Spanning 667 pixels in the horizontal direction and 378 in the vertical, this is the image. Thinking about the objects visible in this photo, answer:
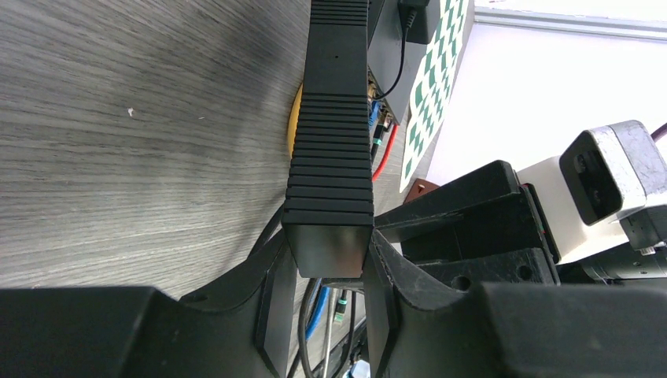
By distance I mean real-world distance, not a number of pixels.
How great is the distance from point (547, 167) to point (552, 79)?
748mm

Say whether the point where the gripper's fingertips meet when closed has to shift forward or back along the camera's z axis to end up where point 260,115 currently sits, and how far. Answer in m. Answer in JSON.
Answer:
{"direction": "forward", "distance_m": 0.058}

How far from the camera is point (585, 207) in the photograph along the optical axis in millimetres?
177

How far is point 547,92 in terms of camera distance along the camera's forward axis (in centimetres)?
79.2

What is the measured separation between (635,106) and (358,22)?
2.859 feet

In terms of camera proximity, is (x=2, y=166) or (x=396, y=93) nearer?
(x=2, y=166)

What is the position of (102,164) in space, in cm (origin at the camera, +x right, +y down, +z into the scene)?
(-8.9, -1.0, 12.9)

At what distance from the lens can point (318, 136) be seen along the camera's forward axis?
115 millimetres

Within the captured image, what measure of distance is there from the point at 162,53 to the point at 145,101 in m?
0.021

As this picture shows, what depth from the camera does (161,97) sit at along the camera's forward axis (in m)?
0.143

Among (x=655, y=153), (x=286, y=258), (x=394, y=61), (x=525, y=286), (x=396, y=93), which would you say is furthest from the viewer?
(x=396, y=93)

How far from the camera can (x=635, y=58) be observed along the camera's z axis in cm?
72.5

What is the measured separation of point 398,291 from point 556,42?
3.100 feet

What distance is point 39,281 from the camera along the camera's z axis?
121 mm

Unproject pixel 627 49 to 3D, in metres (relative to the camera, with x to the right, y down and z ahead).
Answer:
(0.639, -0.304, 0.730)

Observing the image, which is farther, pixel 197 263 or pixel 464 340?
pixel 197 263

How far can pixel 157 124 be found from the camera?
14.6 cm

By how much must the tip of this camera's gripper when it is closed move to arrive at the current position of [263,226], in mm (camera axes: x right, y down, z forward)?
(-48, 8, 96)

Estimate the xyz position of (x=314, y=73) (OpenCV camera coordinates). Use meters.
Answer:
(-0.007, -0.044, 0.130)

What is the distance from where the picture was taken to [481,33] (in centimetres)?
84.5

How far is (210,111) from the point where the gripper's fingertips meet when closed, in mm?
85

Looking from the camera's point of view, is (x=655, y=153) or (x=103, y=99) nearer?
(x=103, y=99)

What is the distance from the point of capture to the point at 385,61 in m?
0.297

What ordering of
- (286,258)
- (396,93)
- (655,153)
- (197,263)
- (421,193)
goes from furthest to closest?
(421,193) > (396,93) > (197,263) > (655,153) > (286,258)

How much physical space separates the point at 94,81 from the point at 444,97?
75.2cm

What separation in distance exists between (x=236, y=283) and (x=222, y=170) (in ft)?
0.397

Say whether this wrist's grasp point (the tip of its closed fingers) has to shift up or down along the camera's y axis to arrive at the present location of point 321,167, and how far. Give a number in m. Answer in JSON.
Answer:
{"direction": "up", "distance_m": 0.025}
